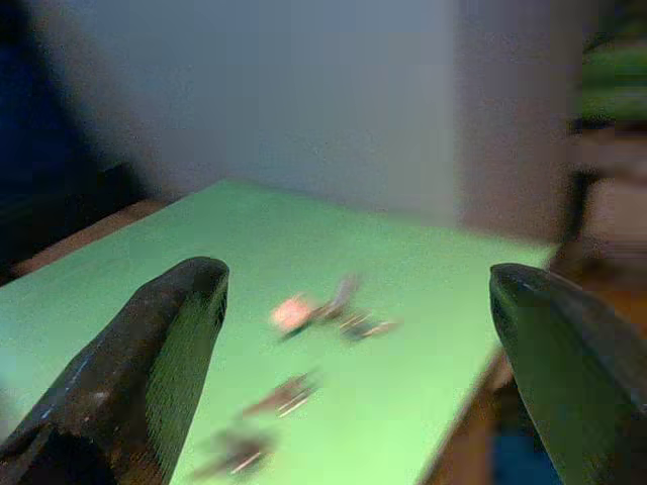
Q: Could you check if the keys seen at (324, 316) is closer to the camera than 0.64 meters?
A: yep
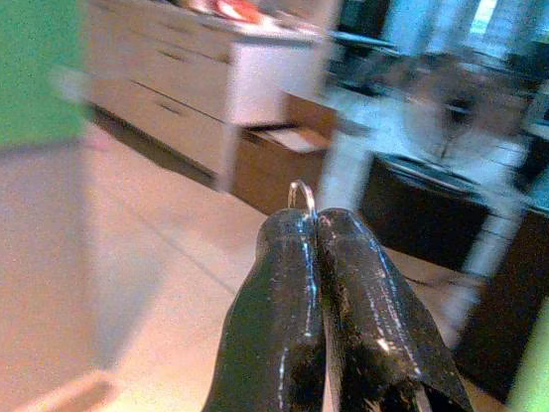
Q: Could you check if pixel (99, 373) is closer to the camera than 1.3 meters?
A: yep
